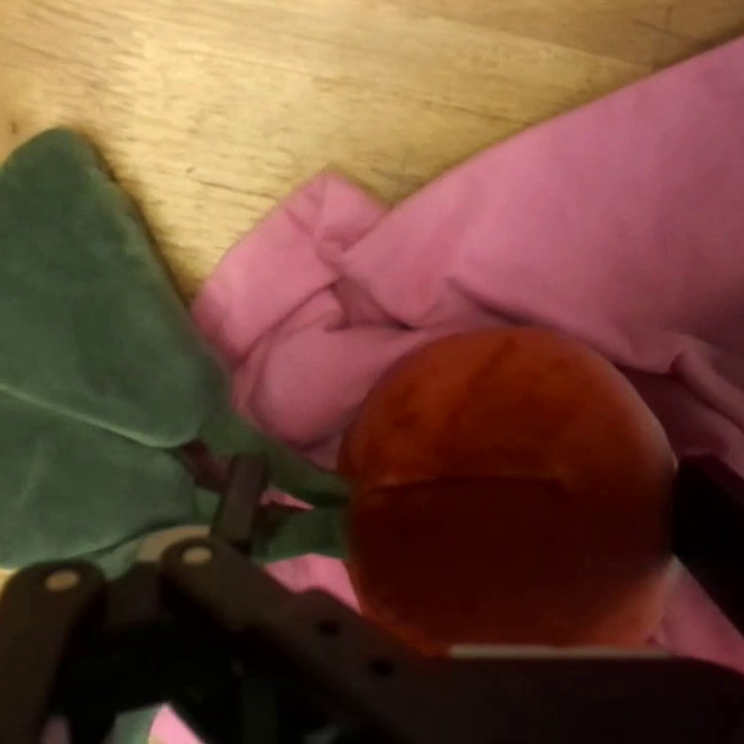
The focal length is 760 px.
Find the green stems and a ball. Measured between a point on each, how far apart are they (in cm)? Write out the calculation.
Green stems: pixel (297, 466), depth ≈ 17.4 cm
Ball: pixel (514, 435), depth ≈ 15.2 cm
Gap across the image ≈ 4.5 cm
Depth gap = 17.4 − 15.2 = 2.2 cm
Total distance = √(gap across the image² + depth gap²) = √(4.5² + 2.2²) = 5.0 cm
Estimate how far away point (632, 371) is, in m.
0.190
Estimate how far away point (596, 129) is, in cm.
17.3
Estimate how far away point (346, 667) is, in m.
0.085
